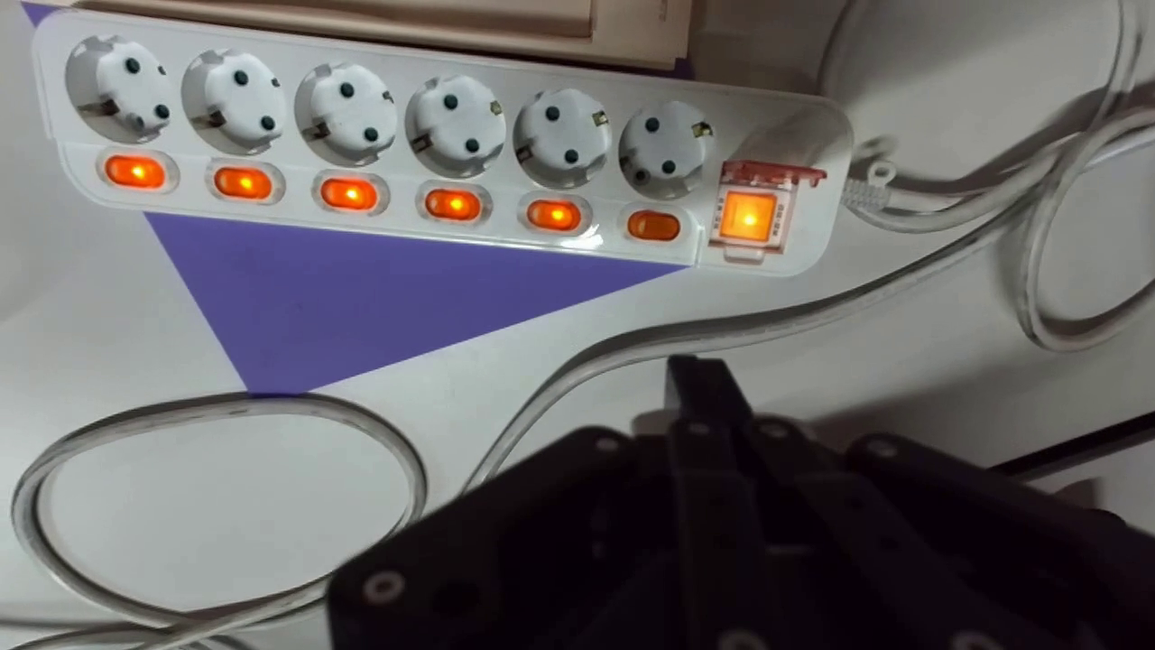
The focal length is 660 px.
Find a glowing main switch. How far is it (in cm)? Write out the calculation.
Position in the image: (748, 216)
Endpoints: (722, 211), (773, 220)
Apparent size = sqrt((773 - 722)^2 + (220 - 211)^2) = 52 px
Real size ≈ 2.1 cm
Distance = focal length * real size / apparent size = 660 * 2.1 / 52 = 26.7 cm
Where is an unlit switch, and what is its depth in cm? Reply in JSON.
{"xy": [653, 224], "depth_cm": 27.8}
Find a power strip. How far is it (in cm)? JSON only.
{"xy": [440, 149], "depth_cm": 27.8}
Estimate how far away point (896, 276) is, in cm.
32.9
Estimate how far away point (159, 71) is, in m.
0.26
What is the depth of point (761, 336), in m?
0.34
